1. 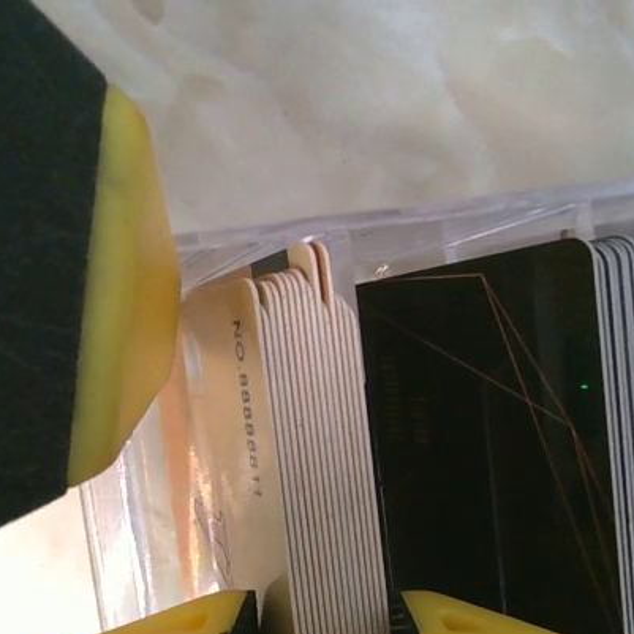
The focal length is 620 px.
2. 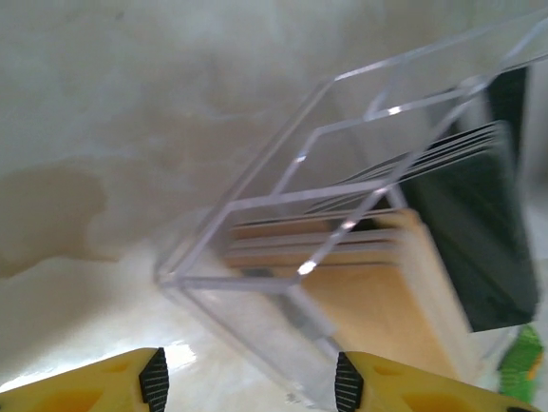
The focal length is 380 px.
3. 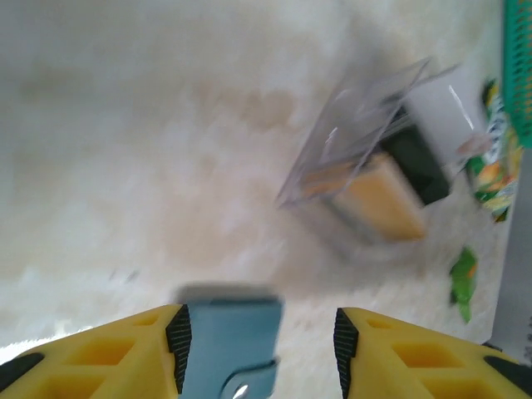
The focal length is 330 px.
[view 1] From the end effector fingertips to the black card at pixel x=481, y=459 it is 3.4 cm.
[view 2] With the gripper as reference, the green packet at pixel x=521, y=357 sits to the right.
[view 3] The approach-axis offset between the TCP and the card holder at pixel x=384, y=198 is 12.0 cm.
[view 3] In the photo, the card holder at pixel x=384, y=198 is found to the right of the gripper.
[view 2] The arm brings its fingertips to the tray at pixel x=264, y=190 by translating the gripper 0.4 cm right, 2.7 cm up and 5.5 cm forward.
